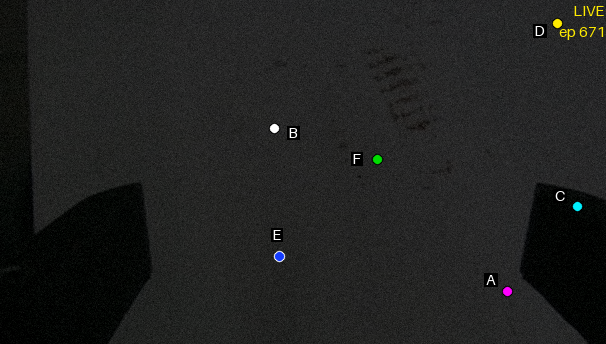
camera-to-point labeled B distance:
26 cm.
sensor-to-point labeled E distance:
22 cm.
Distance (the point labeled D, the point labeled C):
30 cm.
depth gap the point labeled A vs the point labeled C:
14 cm.
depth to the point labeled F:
25 cm.
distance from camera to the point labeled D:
31 cm.
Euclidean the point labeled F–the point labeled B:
7 cm.
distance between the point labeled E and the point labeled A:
13 cm.
